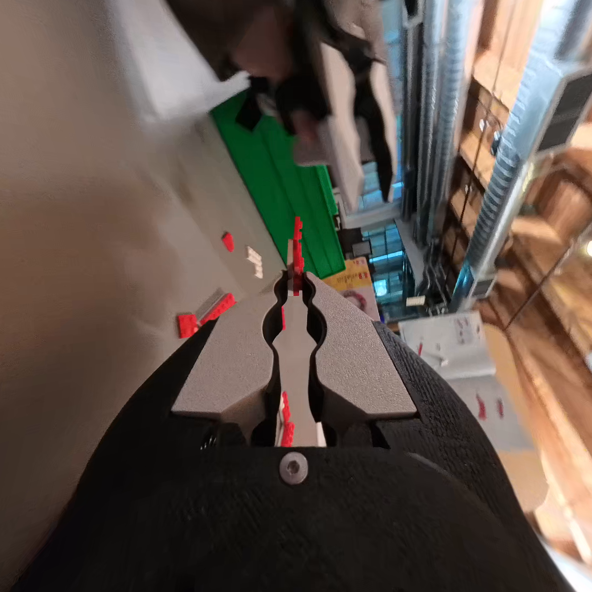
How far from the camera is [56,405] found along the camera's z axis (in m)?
0.10

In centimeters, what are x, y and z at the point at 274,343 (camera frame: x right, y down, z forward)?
(-2.8, 6.2, 32.5)

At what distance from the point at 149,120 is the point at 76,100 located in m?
0.06

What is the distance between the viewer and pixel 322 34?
0.499 ft

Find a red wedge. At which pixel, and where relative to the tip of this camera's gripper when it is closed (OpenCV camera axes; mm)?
[228, 240], offset (-70, -43, 104)

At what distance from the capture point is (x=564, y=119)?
204.5cm

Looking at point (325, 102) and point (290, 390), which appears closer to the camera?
point (325, 102)

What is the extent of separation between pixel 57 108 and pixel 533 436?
74.7 cm

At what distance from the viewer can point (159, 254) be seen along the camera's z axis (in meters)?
0.17

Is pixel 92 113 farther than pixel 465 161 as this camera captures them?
No

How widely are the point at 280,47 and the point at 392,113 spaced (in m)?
0.10

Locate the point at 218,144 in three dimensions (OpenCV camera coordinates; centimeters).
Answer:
(-9.2, -17.9, 29.3)

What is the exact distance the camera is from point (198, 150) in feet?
0.81

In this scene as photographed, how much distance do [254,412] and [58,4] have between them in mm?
241

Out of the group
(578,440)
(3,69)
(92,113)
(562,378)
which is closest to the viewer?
(3,69)

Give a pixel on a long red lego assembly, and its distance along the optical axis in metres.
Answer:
(298, 249), 0.151 metres

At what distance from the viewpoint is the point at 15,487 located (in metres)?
0.09

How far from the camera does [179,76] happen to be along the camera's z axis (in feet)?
0.80

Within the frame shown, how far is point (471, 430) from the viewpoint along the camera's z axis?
0.198ft
